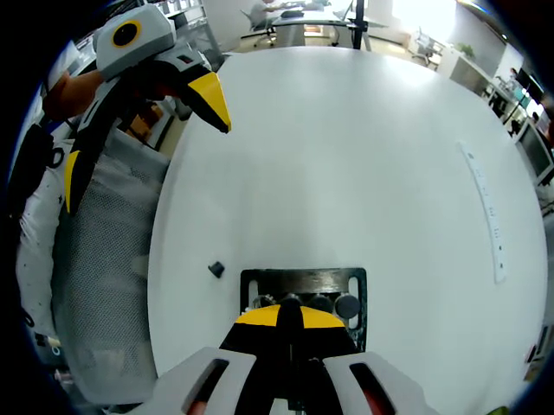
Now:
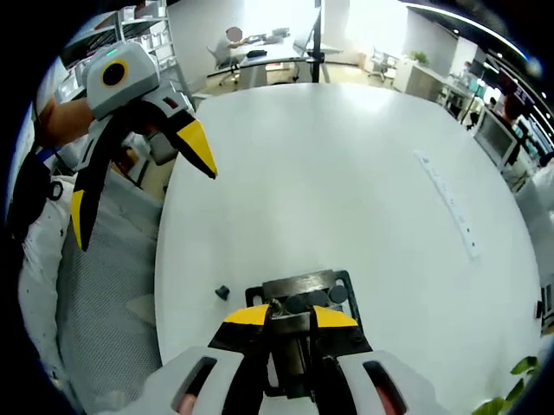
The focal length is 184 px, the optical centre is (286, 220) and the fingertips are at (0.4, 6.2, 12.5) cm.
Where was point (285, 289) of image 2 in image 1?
[286, 284]
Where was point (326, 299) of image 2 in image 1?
[332, 309]
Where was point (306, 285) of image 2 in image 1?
[313, 284]
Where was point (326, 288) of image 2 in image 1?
[336, 292]
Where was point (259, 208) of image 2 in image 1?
[278, 182]
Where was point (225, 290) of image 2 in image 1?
[219, 267]
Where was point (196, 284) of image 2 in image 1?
[195, 258]
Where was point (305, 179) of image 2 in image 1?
[334, 150]
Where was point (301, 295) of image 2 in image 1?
[303, 295]
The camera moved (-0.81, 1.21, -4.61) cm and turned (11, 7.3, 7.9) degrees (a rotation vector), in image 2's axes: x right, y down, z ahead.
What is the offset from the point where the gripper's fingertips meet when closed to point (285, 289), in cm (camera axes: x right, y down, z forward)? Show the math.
Same point in image 1: (286, 284)
Lens distortion: small
Corrected for the turn = (286, 284) rotated by (-11, -7.3, -7.9) degrees = (274, 328)
Disparity in y = 328 − 289 = 39 px
Pixels from centre = 328 − 220 = 108 px
Depth = (focal length × move down − pixels from centre × move ahead) ÷ disparity = (184 × 1.21 − 108 × (-4.61)) ÷ 39 = (222.64 − (-497.88)) ÷ 39 = 720.52 ÷ 39 = 18.5 cm
Right of the camera ≈ -0.2 cm
Down from the camera ≈ 7.2 cm
Offset = (right, down, depth) − fingertips = (-0.2, 7.2, 18.5) − (0.4, 6.2, 12.5) = (-0.6, 1.0, 6.0) cm
Would the fingertips close on that exact spot? no
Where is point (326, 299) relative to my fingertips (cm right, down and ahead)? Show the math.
Same point in image 1: (332, 309)
Lens distortion: large, but it has little effect on this depth
Corrected for the turn = (332, 309) rotated by (-11, -7.3, -7.9) degrees = (327, 347)
Disparity in y = 347 − 299 = 48 px
Pixels from centre = 347 − 220 = 127 px
Depth = (focal length × move down − pixels from centre × move ahead) ÷ disparity = (184 × 1.21 − 127 × (-4.61)) ÷ 48 = (222.64 − (-585.47)) ÷ 48 = 808.11 ÷ 48 = 16.8 cm
Right of the camera ≈ 4.0 cm
Down from the camera ≈ 7.8 cm
Offset = (right, down, depth) − fingertips = (4.0, 7.8, 16.8) − (0.4, 6.2, 12.5) = (3.6, 1.6, 4.3) cm
Would the fingertips close on that exact spot? no
